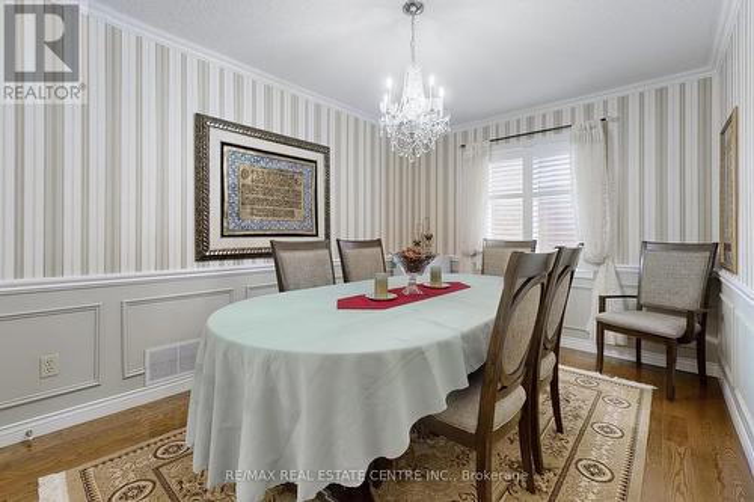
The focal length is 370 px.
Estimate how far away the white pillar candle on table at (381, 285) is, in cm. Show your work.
Edges: (381, 272), (381, 299)
Physical size ≈ 14.1 cm
Size in pixels = 299 - 272 = 27 px
Depth = focal length · physical size / size in pixels = 370 · 14.1 / 27 = 193.2 cm
